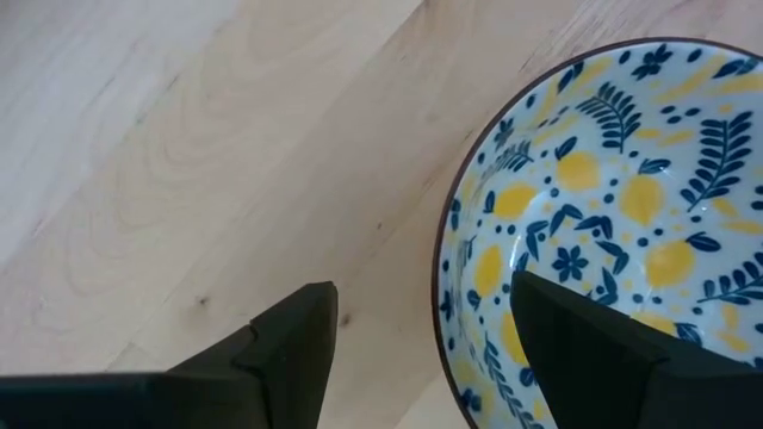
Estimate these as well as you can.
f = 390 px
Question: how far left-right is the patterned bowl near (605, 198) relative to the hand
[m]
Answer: 0.066 m to the right

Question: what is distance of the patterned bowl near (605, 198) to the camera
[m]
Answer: 0.133 m

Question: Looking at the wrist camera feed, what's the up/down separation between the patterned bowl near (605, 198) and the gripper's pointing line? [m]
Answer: 0.017 m up

